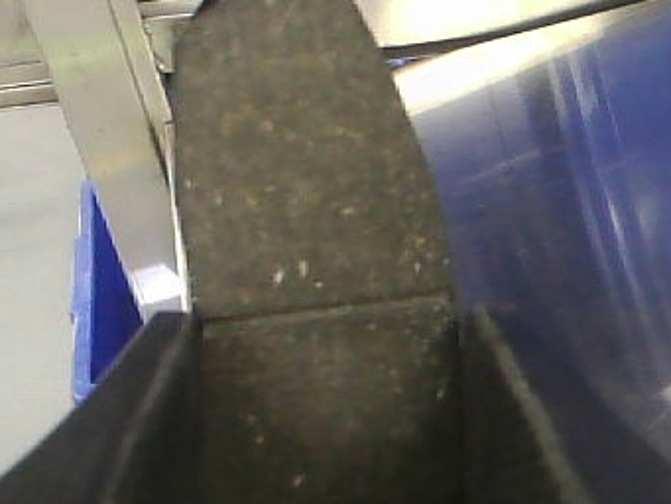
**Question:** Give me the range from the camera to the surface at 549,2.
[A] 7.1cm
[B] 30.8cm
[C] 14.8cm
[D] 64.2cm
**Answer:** D

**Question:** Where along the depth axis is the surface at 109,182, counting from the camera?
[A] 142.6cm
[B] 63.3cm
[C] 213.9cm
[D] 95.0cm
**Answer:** B

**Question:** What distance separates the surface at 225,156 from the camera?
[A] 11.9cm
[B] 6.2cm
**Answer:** A

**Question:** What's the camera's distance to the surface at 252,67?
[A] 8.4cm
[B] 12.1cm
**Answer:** B

